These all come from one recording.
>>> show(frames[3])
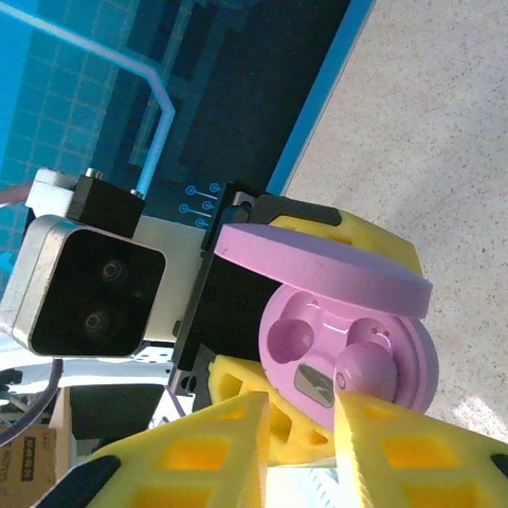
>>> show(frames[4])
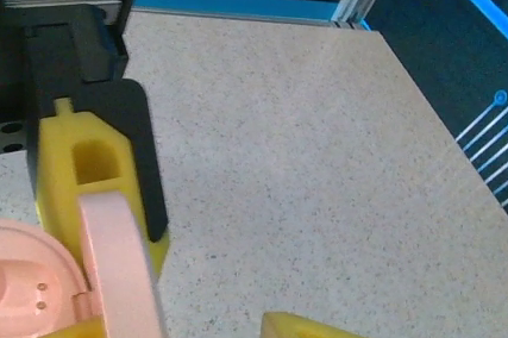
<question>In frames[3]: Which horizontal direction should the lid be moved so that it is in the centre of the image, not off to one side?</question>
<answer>left</answer>
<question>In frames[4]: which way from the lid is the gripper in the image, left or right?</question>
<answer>right</answer>
